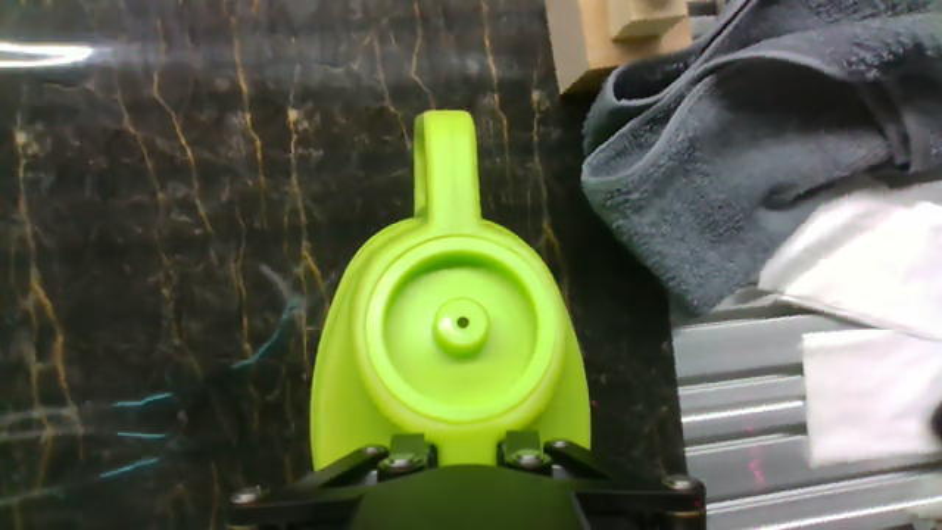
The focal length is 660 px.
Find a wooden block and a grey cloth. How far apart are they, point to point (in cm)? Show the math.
Wooden block: pixel (590, 53), depth ≈ 36.0 cm
Grey cloth: pixel (733, 124), depth ≈ 39.2 cm
Offset in the image plane ≈ 9.5 cm
Depth offset = 39.2 - 36.0 = 3.2 cm
Total distance = √(offset in the image plane² + depth offset²) = √(9.5² + 3.2²) = 10.0 cm
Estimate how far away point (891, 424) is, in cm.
44.8
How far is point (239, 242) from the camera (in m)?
0.390
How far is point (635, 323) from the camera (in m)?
0.424
